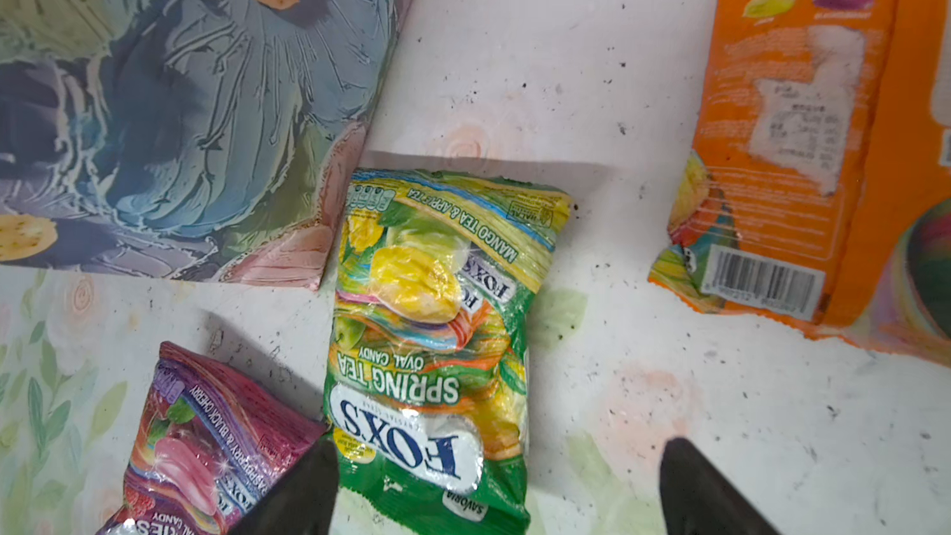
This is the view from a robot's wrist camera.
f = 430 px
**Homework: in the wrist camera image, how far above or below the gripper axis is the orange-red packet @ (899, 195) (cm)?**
up: 3.2 centimeters

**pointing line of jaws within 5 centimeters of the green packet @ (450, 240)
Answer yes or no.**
yes

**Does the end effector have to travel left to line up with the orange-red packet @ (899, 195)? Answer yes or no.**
no

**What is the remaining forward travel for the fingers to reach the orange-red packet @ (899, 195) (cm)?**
6.2 centimeters

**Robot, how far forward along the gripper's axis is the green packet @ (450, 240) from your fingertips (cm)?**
10.7 centimeters

